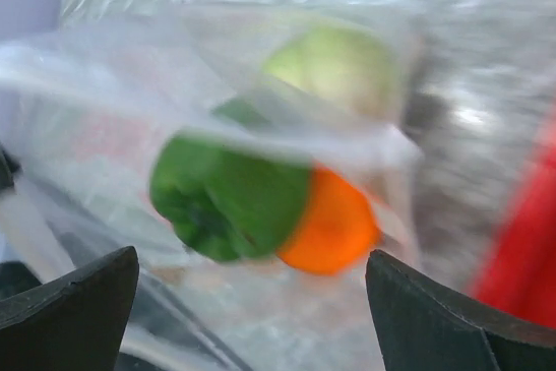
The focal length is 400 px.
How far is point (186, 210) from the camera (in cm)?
19.5
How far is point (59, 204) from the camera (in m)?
0.561
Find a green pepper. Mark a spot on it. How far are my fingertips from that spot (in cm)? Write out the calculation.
Where the fingertips would meet: pixel (248, 259), depth ~ 14.9 cm
Green pepper: pixel (231, 203), depth ~ 18.1 cm
Forward = object depth - fingertip depth = 18.1 - 14.9 = 3.2 cm
Right of the fingertips ~ -0.9 cm
Down from the fingertips ~ -2.1 cm
Straight-line distance = sqrt(forward**2 + right**2 + down**2) = sqrt(3.2**2 + (-0.9)**2 + (-2.1)**2) = 3.9 cm
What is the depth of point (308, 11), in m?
0.331
